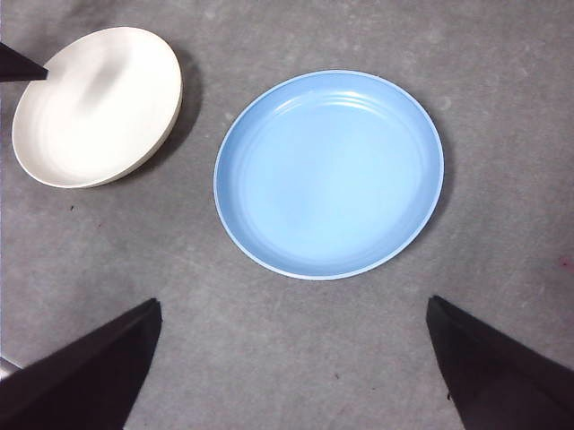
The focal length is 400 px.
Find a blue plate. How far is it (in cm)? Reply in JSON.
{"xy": [329, 166], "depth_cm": 37.5}
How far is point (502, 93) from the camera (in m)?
0.368
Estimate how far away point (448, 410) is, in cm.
29.1
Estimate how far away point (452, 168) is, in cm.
35.4
